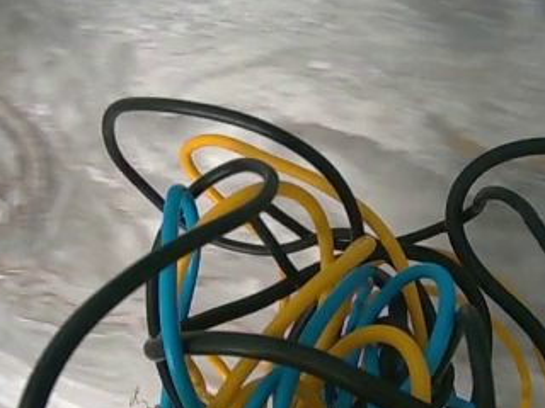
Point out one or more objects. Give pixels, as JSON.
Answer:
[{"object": "cables", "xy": [334, 342]}]

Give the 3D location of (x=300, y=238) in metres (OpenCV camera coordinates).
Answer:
(0.006, 0.008, 0.146)

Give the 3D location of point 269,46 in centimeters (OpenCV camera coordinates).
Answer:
(-0.1, -3.9, 16.9)

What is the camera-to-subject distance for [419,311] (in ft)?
0.302

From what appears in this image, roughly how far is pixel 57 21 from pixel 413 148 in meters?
0.131

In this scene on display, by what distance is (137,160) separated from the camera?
0.647 feet

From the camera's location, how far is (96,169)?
0.208m

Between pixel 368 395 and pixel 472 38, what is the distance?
97 mm

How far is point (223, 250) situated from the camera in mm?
178

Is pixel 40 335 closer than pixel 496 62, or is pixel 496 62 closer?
pixel 496 62

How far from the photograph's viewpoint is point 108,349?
0.206 m

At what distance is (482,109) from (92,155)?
0.401ft

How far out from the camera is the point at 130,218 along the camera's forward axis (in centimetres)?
19.9

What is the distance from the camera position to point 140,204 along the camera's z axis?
196 mm

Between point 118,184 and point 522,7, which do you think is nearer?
point 522,7

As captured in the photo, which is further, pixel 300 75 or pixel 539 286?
pixel 300 75

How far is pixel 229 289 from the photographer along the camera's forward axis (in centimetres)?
17.7

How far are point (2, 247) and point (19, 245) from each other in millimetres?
10
